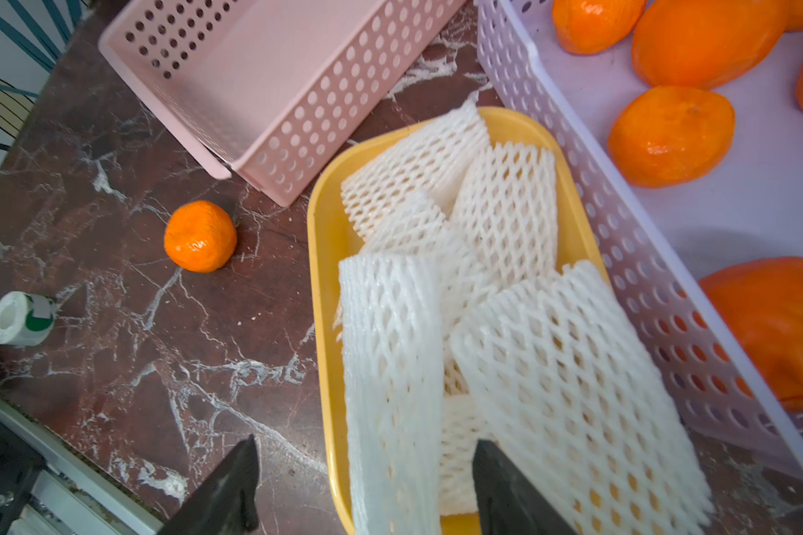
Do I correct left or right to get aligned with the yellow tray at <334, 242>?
Should be left.

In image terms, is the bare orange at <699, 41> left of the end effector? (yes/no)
No.

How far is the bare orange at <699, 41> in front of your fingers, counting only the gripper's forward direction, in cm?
That'd be 17.7 centimetres.

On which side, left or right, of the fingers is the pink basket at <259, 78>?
Pretty sure it's left.

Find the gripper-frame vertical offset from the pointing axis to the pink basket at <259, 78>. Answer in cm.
You'd move 11.6 centimetres up.

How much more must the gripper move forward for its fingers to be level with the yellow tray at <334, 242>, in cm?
About 15.9 centimetres, forward only.

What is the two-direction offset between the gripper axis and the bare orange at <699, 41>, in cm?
Go 21.0 centimetres right and 12.3 centimetres up.

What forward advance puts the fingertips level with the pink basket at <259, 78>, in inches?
14.0 inches more.

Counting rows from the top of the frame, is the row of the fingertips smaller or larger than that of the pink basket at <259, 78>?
The row number is larger for the fingertips.

